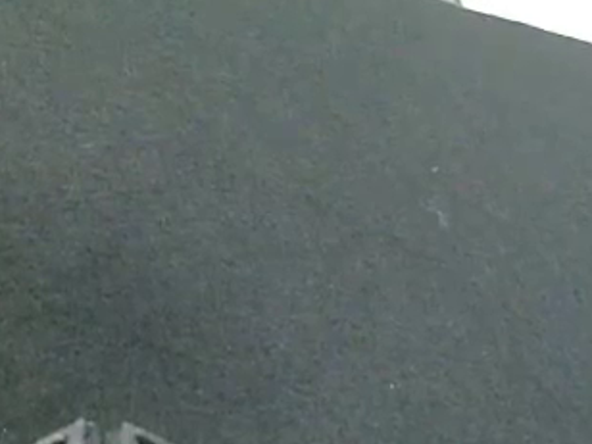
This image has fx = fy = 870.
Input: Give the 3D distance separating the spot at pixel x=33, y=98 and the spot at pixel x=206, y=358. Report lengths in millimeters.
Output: About 125 millimeters, straight-line.
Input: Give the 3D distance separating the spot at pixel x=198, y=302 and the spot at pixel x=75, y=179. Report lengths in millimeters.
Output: About 63 millimeters, straight-line.
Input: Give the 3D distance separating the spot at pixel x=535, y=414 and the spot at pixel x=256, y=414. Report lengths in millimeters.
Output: About 96 millimeters, straight-line.
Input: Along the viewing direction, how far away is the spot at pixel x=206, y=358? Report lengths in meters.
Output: It's about 0.26 meters away.
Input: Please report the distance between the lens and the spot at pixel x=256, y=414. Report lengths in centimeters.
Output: Somewhere near 25 centimeters.
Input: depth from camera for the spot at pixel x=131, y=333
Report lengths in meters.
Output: The camera is 0.26 meters from the spot at pixel x=131, y=333.
